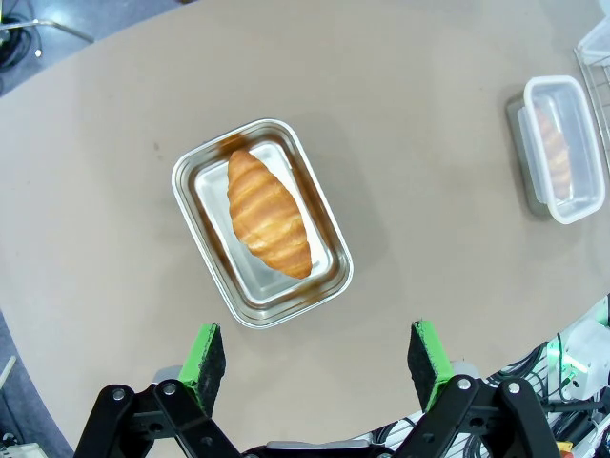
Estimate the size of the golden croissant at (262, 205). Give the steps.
Physical size ~ 13.0 cm
Endpoints: (246, 151), (282, 272)
Size in pixels = sqrt((282 - 246)**2 + (272 - 151)**2) = 126 px
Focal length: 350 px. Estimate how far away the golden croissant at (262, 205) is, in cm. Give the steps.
Distance from the camera = focal length * physical size / size in pixels = 350 * 13.0 / 126 = 36.1 cm
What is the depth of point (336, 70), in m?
0.36
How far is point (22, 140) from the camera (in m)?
0.33
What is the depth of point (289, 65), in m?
0.36
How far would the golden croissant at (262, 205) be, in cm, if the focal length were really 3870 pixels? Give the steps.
Distance from the camera = focal length * physical size / size in pixels = 3870 * 13.0 / 126 = 399.3 cm
